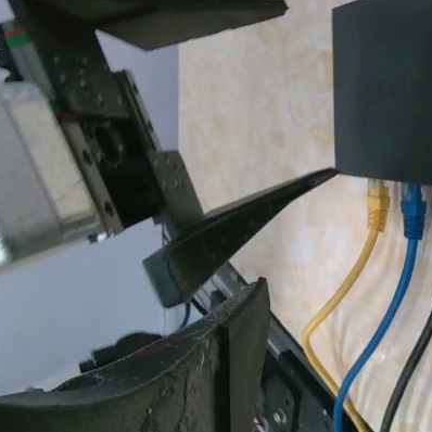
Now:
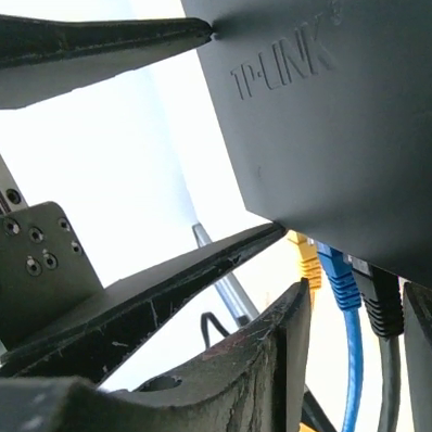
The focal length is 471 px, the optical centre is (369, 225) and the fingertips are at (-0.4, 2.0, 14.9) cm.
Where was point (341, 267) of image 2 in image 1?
[420, 209]
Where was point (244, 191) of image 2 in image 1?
[341, 158]
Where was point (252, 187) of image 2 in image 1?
[353, 156]
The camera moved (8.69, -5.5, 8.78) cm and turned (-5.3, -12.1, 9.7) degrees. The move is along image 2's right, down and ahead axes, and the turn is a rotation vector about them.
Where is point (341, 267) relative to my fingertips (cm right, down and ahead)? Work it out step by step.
Same point in image 1: (420, 209)
Lens distortion: small
Corrected for the turn = (420, 209) rotated by (5.3, 12.1, -9.7) degrees = (518, 146)
Shift in x = 518 - 341 = 177 px
Pixels from centre = 518 - 369 = 149 px
Depth = (focal length × move right - pixels from centre × move ahead) / shift = (471 × 8.69 - 149 × 8.78) / 177 = (4092.99 - 1308.22) / 177 = 2784.77 / 177 = 15.7 cm
Right of the camera = (x - centre x) × depth / focal length = (341 - 369) × 15.7 / 471 = -0.9 cm
Down from the camera = (y - centre y) × depth / focal length = (267 - 225) × 15.7 / 471 = 1.4 cm
Offset = (right, down, depth) - fingertips = (-0.9, 1.4, 15.7) - (-0.4, 2.0, 14.9) = (-0.5, -0.6, 0.8) cm
Between the fingers? maybe
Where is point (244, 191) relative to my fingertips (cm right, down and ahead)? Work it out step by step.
Same point in image 1: (341, 158)
Lens distortion: small
Corrected for the turn = (341, 158) rotated by (5.3, 12.1, -9.7) degrees = (426, 110)
Shift in x = 426 - 244 = 182 px
Pixels from centre = 426 - 369 = 57 px
Depth = (focal length × move right - pixels from centre × move ahead) / shift = (471 × 8.69 - 57 × 8.78) / 182 = (4092.99 - 500.46) / 182 = 3592.53 / 182 = 19.7 cm
Right of the camera = (x - centre x) × depth / focal length = (244 - 369) × 19.7 / 471 = -5.2 cm
Down from the camera = (y - centre y) × depth / focal length = (191 - 225) × 19.7 / 471 = -1.4 cm
Offset = (right, down, depth) - fingertips = (-5.2, -1.4, 19.7) - (-0.4, 2.0, 14.9) = (-4.8, -3.4, 4.8) cm
Between the fingers? no
